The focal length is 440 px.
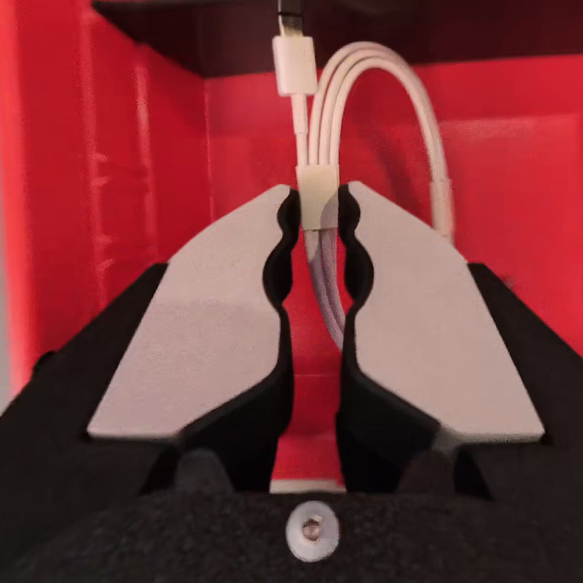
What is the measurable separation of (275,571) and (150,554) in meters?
0.014

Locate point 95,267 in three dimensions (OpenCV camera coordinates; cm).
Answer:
(-5.3, -0.9, 12.6)

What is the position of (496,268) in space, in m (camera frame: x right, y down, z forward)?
(0.089, -0.012, 0.185)

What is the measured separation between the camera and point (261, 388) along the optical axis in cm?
7.3

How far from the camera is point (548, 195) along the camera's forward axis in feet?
0.577

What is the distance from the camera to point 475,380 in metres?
0.071

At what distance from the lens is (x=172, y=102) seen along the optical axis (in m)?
0.161

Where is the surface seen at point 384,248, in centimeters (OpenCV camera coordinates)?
(2.1, -1.1, 9.7)

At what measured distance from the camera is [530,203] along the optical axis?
0.583ft

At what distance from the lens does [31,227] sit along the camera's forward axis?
4.12 inches

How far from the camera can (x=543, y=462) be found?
0.061 m

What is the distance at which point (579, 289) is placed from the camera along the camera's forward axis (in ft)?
0.594

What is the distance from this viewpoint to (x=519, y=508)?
0.058 m
